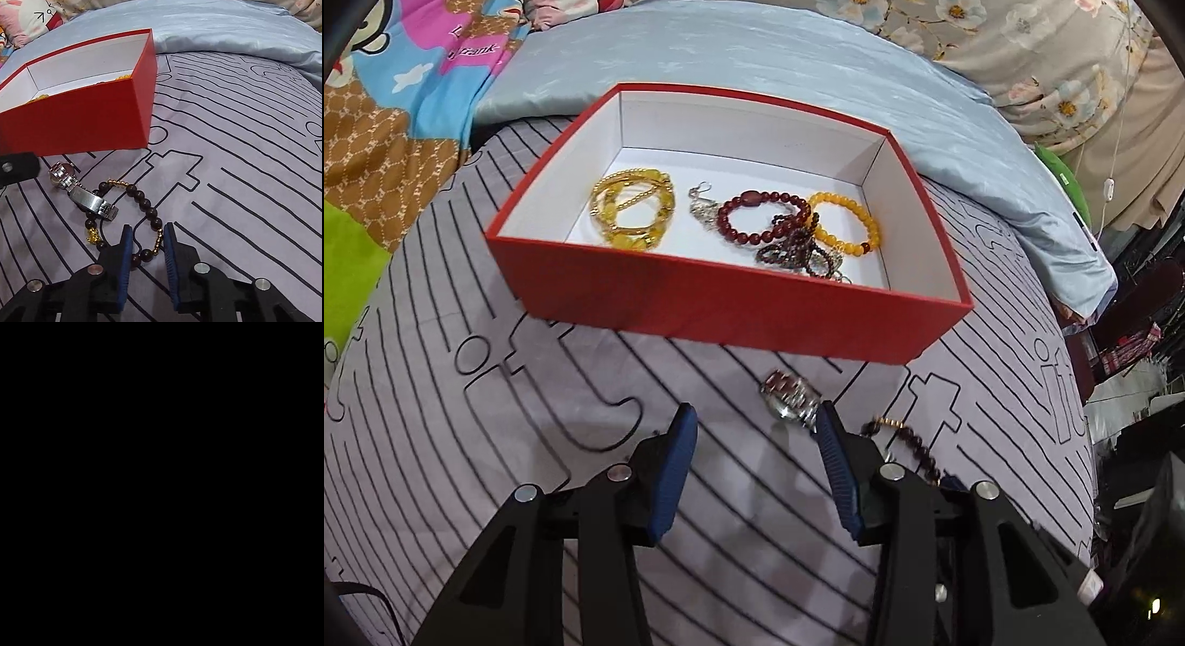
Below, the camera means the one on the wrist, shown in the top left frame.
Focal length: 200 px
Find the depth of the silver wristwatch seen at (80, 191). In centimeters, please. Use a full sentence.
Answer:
The z-distance from the camera to the silver wristwatch seen at (80, 191) is 13.3 cm.
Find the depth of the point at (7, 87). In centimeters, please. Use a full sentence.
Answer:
Along the camera's viewing axis, the point at (7, 87) is 23.3 cm out.
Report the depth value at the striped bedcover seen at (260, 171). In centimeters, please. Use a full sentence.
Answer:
The scene depth at the striped bedcover seen at (260, 171) is 14.5 cm.
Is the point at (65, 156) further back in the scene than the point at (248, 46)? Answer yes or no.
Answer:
no
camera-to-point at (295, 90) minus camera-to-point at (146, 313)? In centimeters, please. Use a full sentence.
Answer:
Relative to the point at (146, 313), the point at (295, 90) is further back by 13.5 cm.
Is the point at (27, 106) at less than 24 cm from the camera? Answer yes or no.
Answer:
yes
